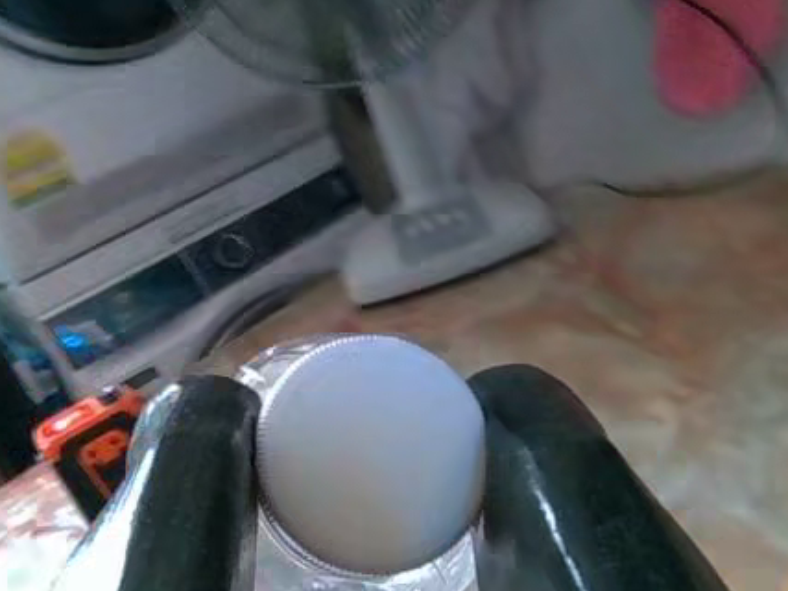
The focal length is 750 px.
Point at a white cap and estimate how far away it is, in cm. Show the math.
Pixel: (370, 427)
Edges: (370, 337), (370, 573)
Size in pixels = 573 − 337 = 236 px
Real size ≈ 2.8 cm
Depth = focal length × real size / size in pixels = 750 × 2.8 / 236 = 8.9 cm
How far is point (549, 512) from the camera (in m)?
0.072
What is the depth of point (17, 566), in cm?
61.4
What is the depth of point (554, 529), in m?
0.070
